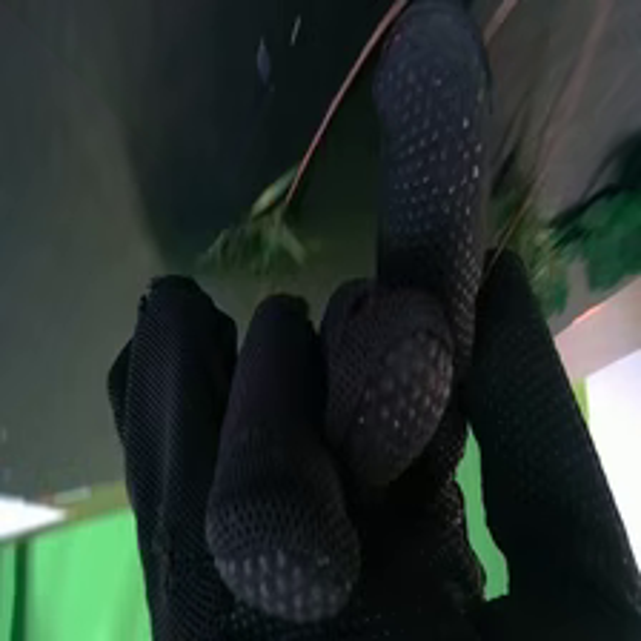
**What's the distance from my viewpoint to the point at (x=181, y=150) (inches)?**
3.2 inches

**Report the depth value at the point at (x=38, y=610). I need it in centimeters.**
104.4 centimeters

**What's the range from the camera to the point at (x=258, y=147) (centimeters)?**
8.5 centimeters

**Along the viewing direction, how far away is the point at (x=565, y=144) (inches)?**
4.1 inches

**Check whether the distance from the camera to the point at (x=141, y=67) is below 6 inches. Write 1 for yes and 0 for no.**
1

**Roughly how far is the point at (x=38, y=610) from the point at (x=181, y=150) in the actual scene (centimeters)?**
142.5 centimeters

